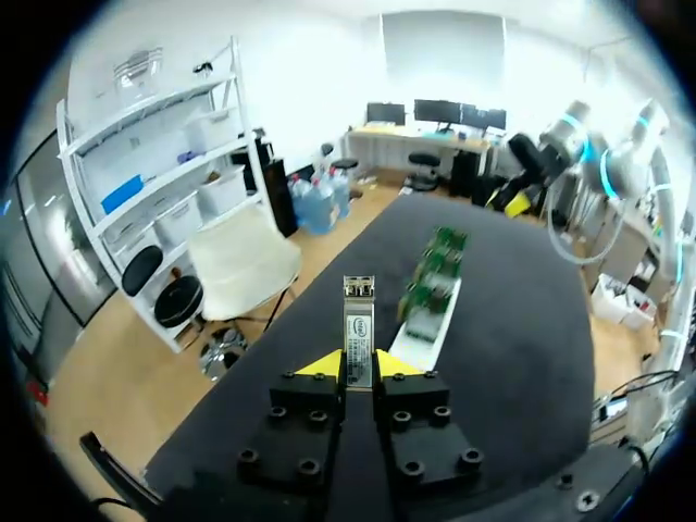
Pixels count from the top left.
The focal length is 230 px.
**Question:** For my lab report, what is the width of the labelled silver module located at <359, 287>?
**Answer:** 0.014 meters

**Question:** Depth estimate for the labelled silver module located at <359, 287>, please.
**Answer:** 0.110 meters

